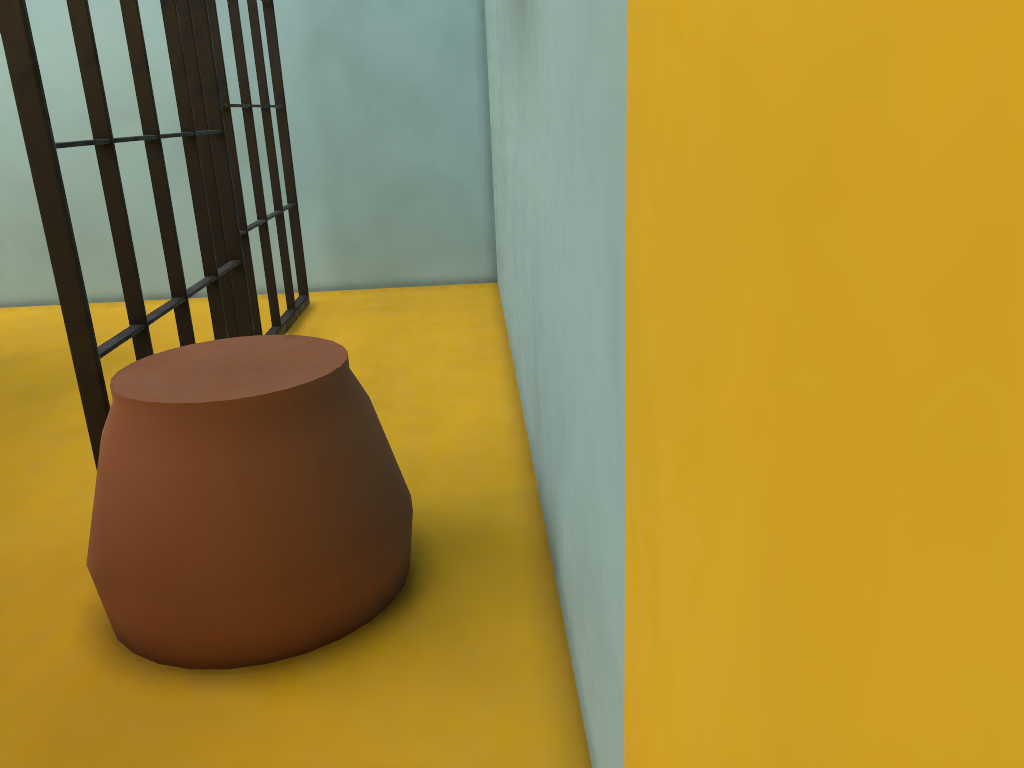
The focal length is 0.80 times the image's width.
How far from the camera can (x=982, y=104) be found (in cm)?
12.6

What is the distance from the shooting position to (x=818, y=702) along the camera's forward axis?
0.203 metres

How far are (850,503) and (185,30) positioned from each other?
1701 millimetres

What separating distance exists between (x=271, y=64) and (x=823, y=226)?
7.875 ft

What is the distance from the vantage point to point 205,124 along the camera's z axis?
5.317ft

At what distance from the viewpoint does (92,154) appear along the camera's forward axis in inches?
99.58

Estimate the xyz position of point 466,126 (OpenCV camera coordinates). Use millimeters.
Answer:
(-142, -803, 2564)

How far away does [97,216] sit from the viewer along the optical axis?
8.491 ft

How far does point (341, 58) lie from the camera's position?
2.482 meters

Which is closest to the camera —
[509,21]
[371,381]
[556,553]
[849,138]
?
[849,138]

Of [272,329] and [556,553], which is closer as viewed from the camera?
[556,553]

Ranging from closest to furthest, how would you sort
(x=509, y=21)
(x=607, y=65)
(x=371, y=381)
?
(x=607, y=65), (x=509, y=21), (x=371, y=381)

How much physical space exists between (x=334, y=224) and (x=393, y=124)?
366 millimetres

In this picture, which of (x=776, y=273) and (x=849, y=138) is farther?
(x=776, y=273)

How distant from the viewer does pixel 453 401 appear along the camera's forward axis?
1.629 m

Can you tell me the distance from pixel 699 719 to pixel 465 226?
2434 millimetres

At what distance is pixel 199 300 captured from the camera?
104.13 inches

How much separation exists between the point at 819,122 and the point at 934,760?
132mm

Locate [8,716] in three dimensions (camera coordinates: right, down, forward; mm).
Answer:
(-495, 327, 808)

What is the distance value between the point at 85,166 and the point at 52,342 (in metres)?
0.657

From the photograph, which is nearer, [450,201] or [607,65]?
[607,65]

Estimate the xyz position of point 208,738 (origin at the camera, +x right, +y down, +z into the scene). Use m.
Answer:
(-0.284, 0.331, 0.768)

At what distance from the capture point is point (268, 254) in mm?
2088
